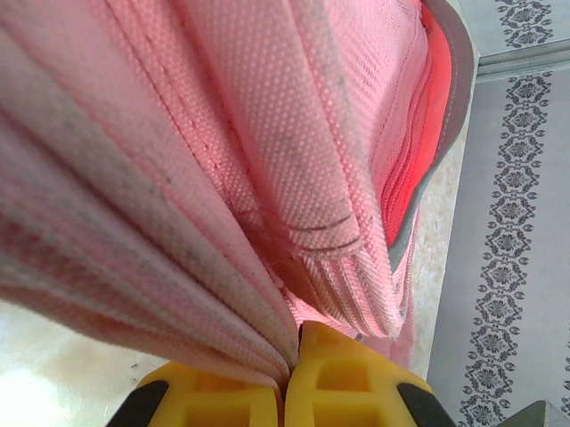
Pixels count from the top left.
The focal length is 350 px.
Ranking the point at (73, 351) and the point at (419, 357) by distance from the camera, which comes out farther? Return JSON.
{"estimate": "point at (419, 357)"}
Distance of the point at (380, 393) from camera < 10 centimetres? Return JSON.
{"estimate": true}
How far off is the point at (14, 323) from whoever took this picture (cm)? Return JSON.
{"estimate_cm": 15.4}
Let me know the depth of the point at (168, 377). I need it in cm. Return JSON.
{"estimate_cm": 6.5}
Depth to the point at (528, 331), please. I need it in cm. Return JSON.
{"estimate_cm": 57.3}
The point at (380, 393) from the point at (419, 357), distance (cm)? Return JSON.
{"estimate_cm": 55.0}
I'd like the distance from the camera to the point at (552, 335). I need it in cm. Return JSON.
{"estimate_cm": 55.3}
